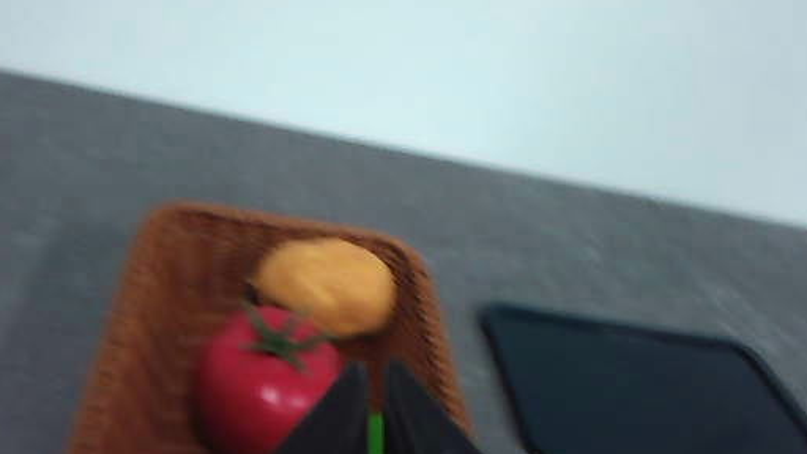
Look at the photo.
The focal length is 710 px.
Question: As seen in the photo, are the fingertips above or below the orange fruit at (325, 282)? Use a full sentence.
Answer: The fingertips appear below the orange fruit at (325, 282) in the photo.

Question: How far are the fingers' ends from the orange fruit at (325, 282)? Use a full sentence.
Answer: The Euclidean distance from the gripper fingertips to the orange fruit at (325, 282) is 13.2 in.

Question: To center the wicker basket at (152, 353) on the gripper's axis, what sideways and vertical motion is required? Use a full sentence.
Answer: To center the wicker basket at (152, 353) on the tool axis, the gripper moves 5.1 in left and 5.9 in down.

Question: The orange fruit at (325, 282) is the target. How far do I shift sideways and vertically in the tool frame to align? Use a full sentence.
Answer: To line the gripper up with the orange fruit at (325, 282) in its own frame, it should move 1.3 in left and 5.2 in down.

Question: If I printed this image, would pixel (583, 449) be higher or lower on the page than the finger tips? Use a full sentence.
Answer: Pixel (583, 449) is lower in the image.

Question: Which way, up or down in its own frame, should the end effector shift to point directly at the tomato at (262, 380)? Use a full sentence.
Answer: In the gripper's own frame, pointing straight at the tomato at (262, 380) requires the gripper to move down.

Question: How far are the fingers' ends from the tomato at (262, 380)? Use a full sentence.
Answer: The Euclidean distance from the gripper fingertips to the tomato at (262, 380) is 9.9 in.

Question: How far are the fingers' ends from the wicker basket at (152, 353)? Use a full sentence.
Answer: The Euclidean distance from the gripper fingertips to the wicker basket at (152, 353) is 12.6 in.

